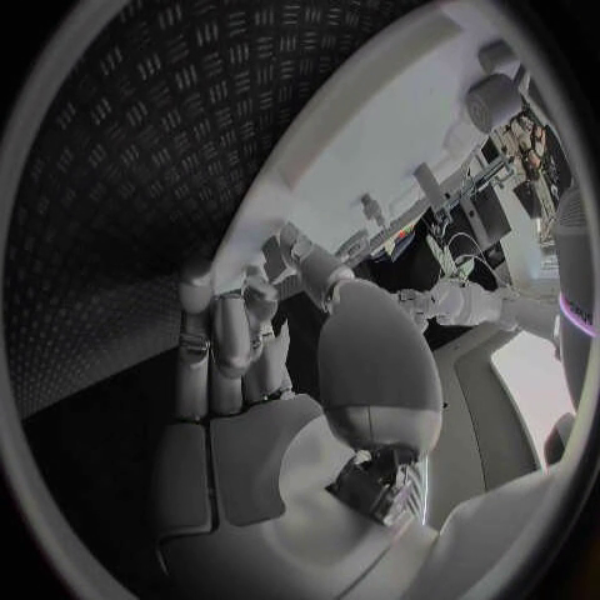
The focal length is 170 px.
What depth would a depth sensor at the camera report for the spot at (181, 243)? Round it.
About 8 centimetres.
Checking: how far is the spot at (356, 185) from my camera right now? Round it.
About 9 centimetres.
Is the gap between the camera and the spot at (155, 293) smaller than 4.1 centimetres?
No.
